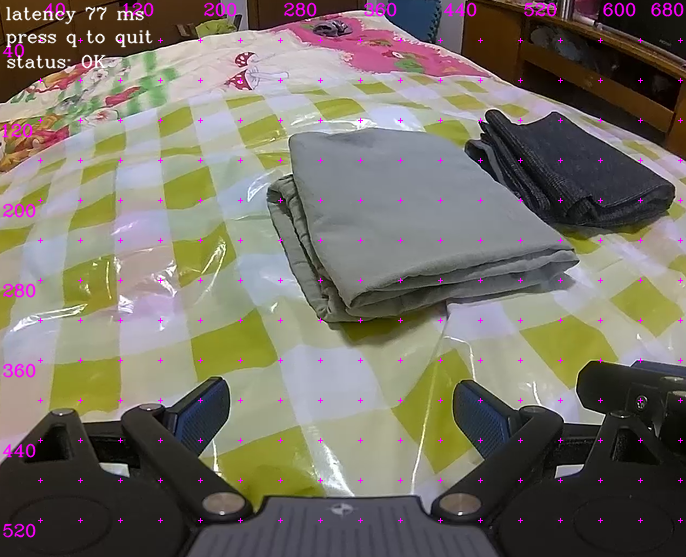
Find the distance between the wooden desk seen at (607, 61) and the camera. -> 93 centimetres
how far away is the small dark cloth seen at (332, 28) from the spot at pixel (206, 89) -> 62 centimetres
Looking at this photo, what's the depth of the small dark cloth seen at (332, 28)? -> 104 centimetres
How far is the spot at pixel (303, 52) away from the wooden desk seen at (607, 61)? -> 95 centimetres
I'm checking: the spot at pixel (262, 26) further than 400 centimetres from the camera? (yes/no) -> no
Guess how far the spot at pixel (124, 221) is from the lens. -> 36 centimetres
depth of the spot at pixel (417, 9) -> 219 centimetres
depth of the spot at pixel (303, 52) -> 77 centimetres
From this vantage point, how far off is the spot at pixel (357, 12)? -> 123 centimetres
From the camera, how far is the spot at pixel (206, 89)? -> 63 centimetres
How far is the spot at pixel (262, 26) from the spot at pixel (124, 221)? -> 268 centimetres
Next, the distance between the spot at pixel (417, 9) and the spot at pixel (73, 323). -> 274 centimetres
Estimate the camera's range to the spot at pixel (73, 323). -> 27 centimetres
